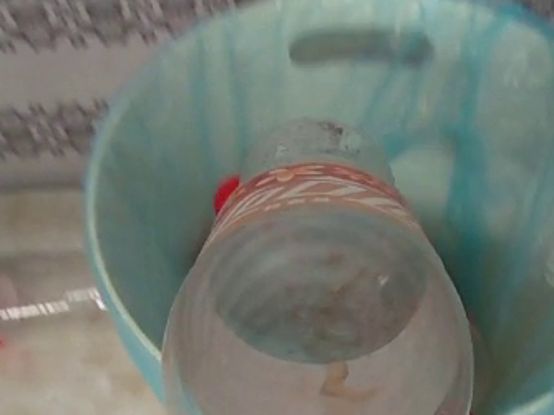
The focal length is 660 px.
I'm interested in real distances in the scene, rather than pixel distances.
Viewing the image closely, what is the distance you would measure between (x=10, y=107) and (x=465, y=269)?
43.0 centimetres

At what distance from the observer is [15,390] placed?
56.1 cm

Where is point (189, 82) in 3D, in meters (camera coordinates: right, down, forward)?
(-0.048, -0.069, 0.365)

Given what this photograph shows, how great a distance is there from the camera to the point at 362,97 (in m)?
0.423

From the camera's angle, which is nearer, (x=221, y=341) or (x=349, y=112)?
(x=221, y=341)

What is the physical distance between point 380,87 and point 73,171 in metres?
0.389

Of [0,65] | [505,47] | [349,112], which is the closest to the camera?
[505,47]

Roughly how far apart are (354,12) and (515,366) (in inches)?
8.79

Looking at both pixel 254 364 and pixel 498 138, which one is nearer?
pixel 254 364

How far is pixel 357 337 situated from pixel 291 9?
0.305m

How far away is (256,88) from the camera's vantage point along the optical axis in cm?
40.2

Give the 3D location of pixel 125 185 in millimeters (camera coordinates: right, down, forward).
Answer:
(-75, -11, 328)

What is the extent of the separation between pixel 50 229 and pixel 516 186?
0.457m

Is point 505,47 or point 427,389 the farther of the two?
point 505,47

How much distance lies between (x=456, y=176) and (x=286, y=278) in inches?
13.28

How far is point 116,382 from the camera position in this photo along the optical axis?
0.560 m

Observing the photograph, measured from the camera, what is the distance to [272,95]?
16.18 inches

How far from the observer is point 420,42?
38.5 cm

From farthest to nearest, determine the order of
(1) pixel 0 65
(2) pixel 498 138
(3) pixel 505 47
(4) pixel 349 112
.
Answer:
(1) pixel 0 65
(4) pixel 349 112
(2) pixel 498 138
(3) pixel 505 47

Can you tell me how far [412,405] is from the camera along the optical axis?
9.9 centimetres

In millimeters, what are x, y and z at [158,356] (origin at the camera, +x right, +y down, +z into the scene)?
(-46, 58, 254)

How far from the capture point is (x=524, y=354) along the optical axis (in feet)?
1.171

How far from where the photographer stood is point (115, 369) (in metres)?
0.568
